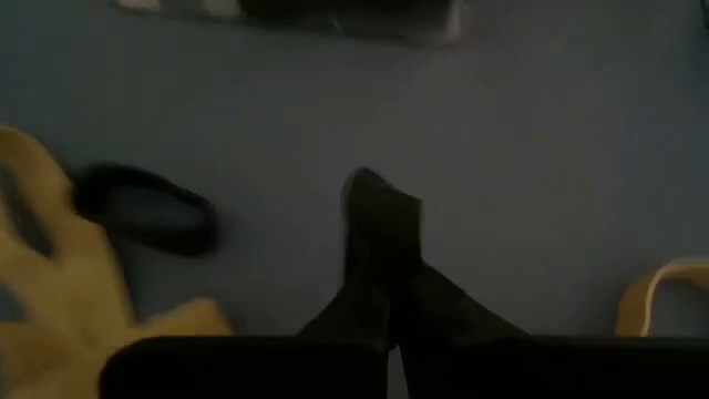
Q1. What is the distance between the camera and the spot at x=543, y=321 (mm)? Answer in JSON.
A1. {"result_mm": 128}

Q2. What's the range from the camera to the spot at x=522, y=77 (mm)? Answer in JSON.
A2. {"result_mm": 194}

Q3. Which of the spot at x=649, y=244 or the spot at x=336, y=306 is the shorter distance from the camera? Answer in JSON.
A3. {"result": "spot at x=336, y=306"}

